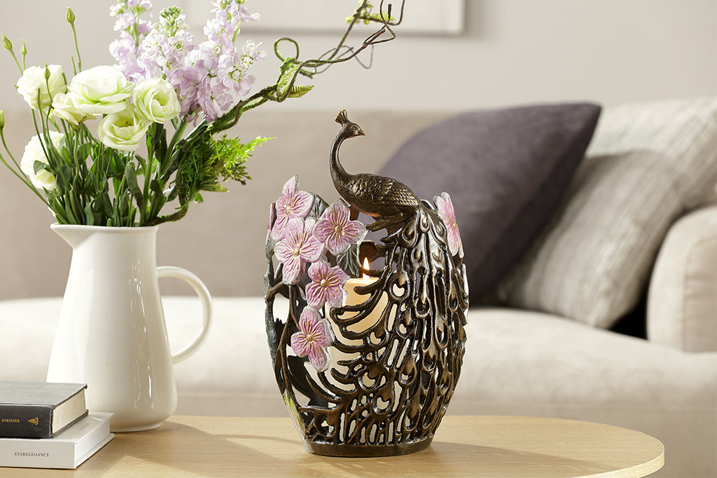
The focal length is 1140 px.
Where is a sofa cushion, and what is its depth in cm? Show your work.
Pixel: (498, 176)
Endpoints: (455, 209), (597, 106)
Apparent size = √((597 - 455)² + (209 - 106)²) = 175 px
Physical size ≈ 28.8 cm
Distance from the camera = focal length × physical size / apparent size = 1140 × 28.8 / 175 = 187.6 cm
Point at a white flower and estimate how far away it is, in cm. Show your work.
Pixel: (100, 90)
Endpoints: (69, 92), (133, 87)
Apparent size = √((133 - 69)² + (92 - 87)²) = 64 px
Physical size ≈ 6.0 cm
Distance from the camera = focal length × physical size / apparent size = 1140 × 6.0 / 64 = 106.9 cm
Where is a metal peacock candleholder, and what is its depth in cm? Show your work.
Pixel: (365, 312)
Endpoints: (345, 111), (374, 455)
Apparent size = √((374 - 345)² + (455 - 111)²) = 345 px
Physical size ≈ 30.9 cm
Distance from the camera = focal length × physical size / apparent size = 1140 × 30.9 / 345 = 102.1 cm
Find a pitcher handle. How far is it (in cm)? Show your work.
Pixel: (204, 308)
Endpoints: (185, 269), (198, 350)
Apparent size = √((198 - 185)² + (350 - 269)²) = 82 px
Physical size ≈ 8.7 cm
Distance from the camera = focal length × physical size / apparent size = 1140 × 8.7 / 82 = 121.0 cm
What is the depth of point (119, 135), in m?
1.081
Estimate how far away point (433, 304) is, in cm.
102.8
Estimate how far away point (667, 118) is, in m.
1.883
